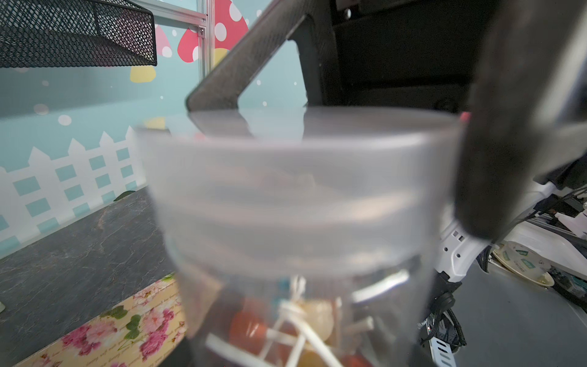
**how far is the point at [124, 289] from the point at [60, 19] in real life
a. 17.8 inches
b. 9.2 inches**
a

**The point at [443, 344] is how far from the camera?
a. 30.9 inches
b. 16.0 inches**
b

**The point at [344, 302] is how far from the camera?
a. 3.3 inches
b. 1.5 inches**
a

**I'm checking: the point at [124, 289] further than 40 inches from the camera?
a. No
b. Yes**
a

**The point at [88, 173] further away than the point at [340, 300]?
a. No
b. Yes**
b

